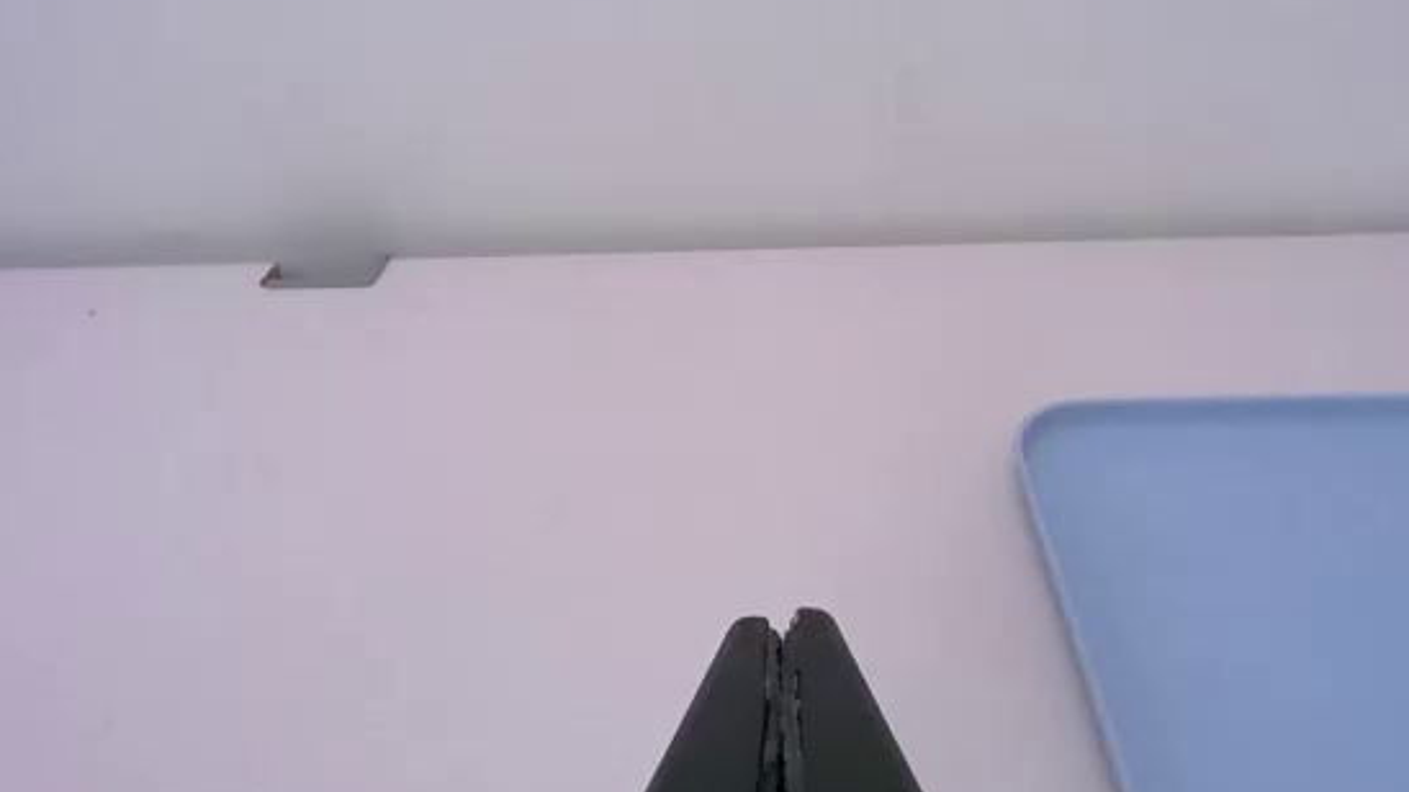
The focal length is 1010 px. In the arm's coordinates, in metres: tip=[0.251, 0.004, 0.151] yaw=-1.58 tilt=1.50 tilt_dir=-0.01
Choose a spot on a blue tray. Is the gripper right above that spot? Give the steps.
Blue tray: pixel (1346, 626)
Spot straight below the gripper: below the picture
Offset right in the picture ≈ 0.186 m
Offset up in the picture ≈ 0.173 m
Picture right, in the arm's axes = (cos(yaw), sin(yaw)) = (cos(-1.58), sin(-1.58)) = (-0.009, -1.000)
Picture up, in the arm's axes = (-sin(yaw), cos(yaw)) = (1.000, -0.009)
Move = offset right × picture right + offset up × picture up = 0.186 × (-0.009, -1.000) + 0.173 × (1.000, -0.009) = (0.171, -0.188) m
Target = tip + move = (0.251, 0.004) + (0.171, -0.188) = (0.422, -0.184) m
Length of the move = √(0.171² + (-0.188)²) = 0.254 m
Lined up (within 0.02 m)? 0.254 ≥ 0.02, so no
